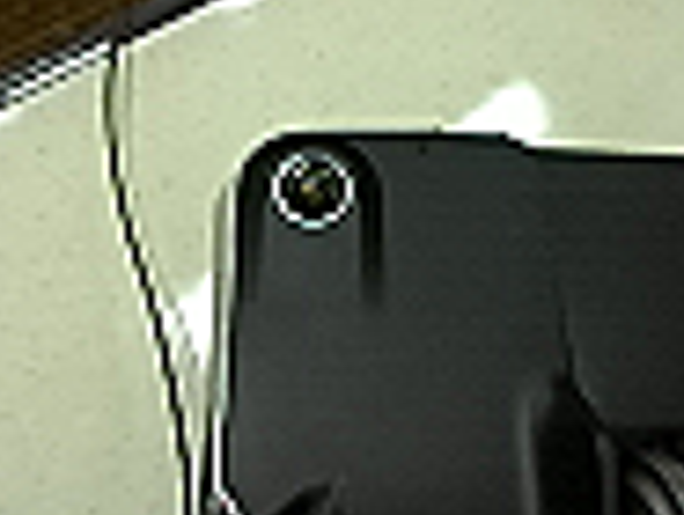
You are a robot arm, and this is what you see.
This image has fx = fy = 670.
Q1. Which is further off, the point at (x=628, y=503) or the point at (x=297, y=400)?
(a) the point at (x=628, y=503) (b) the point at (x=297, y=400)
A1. (b)

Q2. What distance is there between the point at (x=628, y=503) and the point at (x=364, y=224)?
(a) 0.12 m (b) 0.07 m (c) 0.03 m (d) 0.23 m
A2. (d)

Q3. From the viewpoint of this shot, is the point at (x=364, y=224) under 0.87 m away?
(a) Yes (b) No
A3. (a)

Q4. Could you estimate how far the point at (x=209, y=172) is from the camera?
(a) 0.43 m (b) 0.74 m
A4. (b)

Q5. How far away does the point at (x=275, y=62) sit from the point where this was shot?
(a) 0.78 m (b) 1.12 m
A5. (a)

